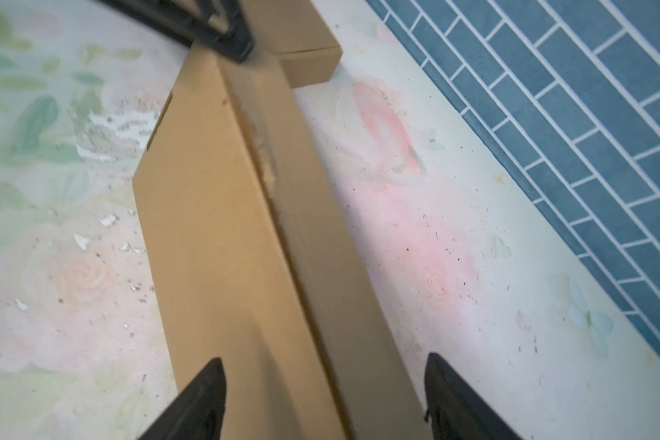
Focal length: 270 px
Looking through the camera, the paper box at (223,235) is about 14.7 cm away.
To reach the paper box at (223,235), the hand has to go left.
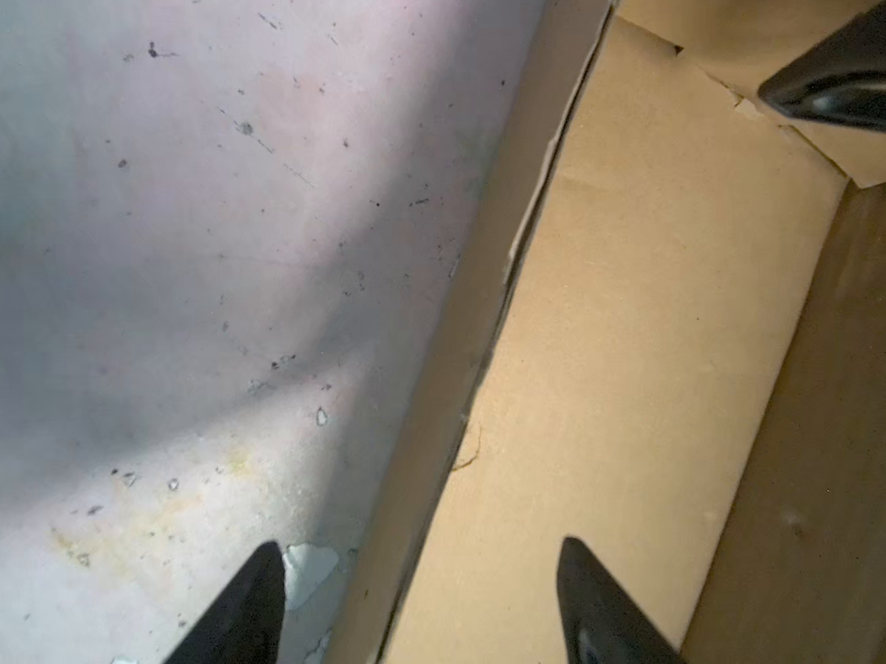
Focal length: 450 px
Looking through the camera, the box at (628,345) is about 16.7 cm away.
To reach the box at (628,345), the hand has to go right.
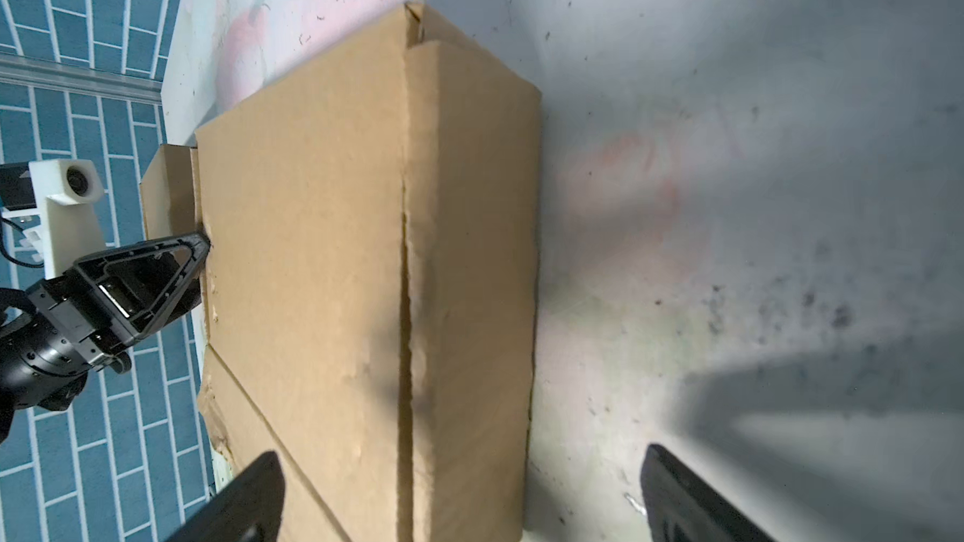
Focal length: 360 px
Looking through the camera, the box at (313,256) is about 14.1 cm away.
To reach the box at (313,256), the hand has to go left.
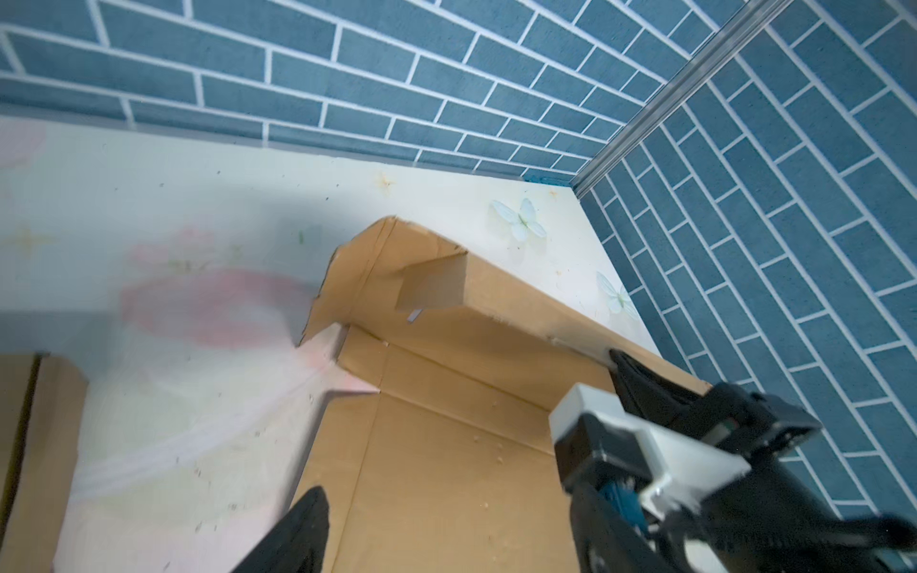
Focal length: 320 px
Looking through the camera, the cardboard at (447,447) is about 33.2 cm away.
